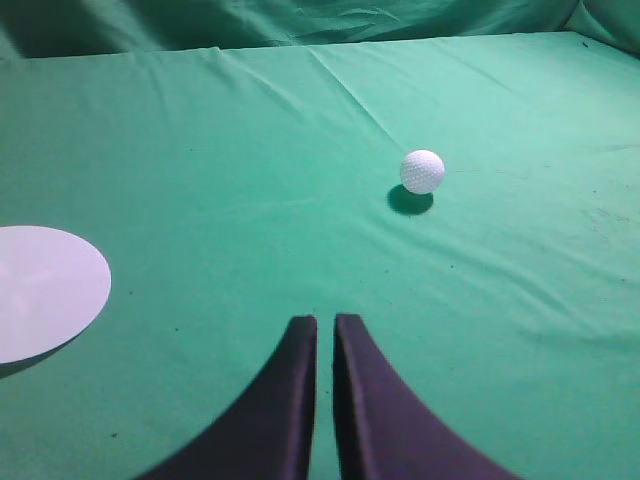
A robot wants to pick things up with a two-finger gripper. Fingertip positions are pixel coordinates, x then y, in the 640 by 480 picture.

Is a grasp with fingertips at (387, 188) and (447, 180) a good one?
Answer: Yes

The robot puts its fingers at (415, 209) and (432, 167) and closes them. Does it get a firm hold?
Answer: Yes

